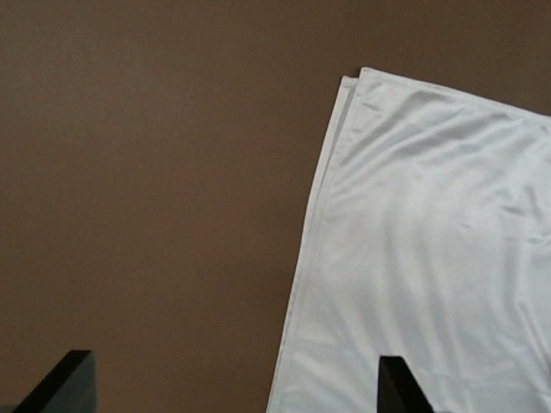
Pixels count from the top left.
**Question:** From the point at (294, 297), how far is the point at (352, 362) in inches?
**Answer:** 4.4

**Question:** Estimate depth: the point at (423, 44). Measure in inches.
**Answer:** 22.5

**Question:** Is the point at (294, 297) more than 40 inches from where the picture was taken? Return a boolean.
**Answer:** false

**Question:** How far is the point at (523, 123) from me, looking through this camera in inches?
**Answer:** 23.2

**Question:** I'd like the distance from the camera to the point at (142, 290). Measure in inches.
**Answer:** 22.8

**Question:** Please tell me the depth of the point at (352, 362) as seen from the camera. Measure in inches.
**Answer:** 24.0

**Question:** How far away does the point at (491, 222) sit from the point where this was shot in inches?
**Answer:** 23.7

